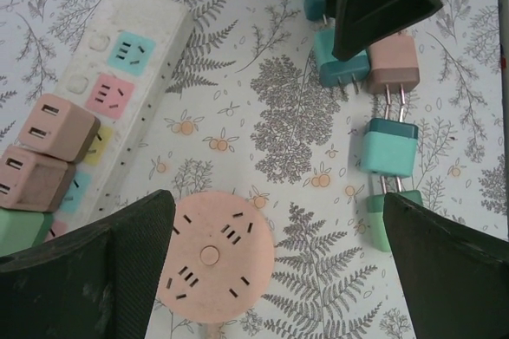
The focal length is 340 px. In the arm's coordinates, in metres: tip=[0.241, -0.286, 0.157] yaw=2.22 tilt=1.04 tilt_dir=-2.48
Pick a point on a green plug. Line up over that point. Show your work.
Green plug: at (16, 230)
Going straight down, the gripper lands at: (284, 207)
Error right in the picture ≈ -0.185 m
Error up in the picture ≈ -0.018 m
Picture right, in the arm's axes = (cos(yaw), sin(yaw)) = (cos(2.22), sin(2.22)) = (-0.605, 0.797)
Picture up, in the arm's axes = (-sin(yaw), cos(yaw)) = (-0.797, -0.605)
Move = error right × picture right + error up × picture up = -0.185 × (-0.605, 0.797) + (-0.018) × (-0.797, -0.605) = (0.126, -0.137) m
Target = tip + move = (0.241, -0.286) + (0.126, -0.137) = (0.367, -0.423) m
Length of the move = √(0.126² + (-0.137)²) = 0.186 m
Already lined up (within 0.02 m)? 0.186 ≥ 0.02, so no
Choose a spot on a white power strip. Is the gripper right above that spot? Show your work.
White power strip: at (156, 42)
Going straight down, the gripper lands at: (284, 207)
Error right in the picture ≈ -0.110 m
Error up in the picture ≈ 0.141 m
Picture right, in the arm's axes = (cos(yaw), sin(yaw)) = (cos(2.22), sin(2.22)) = (-0.605, 0.797)
Picture up, in the arm's axes = (-sin(yaw), cos(yaw)) = (-0.797, -0.605)
Move = error right × picture right + error up × picture up = -0.110 × (-0.605, 0.797) + 0.141 × (-0.797, -0.605) = (-0.046, -0.173) m
Target = tip + move = (0.241, -0.286) + (-0.046, -0.173) = (0.195, -0.459) m
Length of the move = √((-0.046)² + (-0.173)²) = 0.179 m
Lined up (within 0.02 m)? 0.179 ≥ 0.02, so no
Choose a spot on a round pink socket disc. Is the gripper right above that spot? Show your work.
Round pink socket disc: at (212, 255)
Going straight down, the gripper lands at: (284, 207)
Error right in the picture ≈ -0.055 m
Error up in the picture ≈ -0.037 m
Picture right, in the arm's axes = (cos(yaw), sin(yaw)) = (cos(2.22), sin(2.22)) = (-0.605, 0.797)
Picture up, in the arm's axes = (-sin(yaw), cos(yaw)) = (-0.797, -0.605)
Move = error right × picture right + error up × picture up = -0.055 × (-0.605, 0.797) + (-0.037) × (-0.797, -0.605) = (0.063, -0.021) m
Target = tip + move = (0.241, -0.286) + (0.063, -0.021) = (0.304, -0.307) m
Length of the move = √(0.063² + (-0.021)²) = 0.066 m
Lined up (within 0.02 m)? 0.066 ≥ 0.02, so no
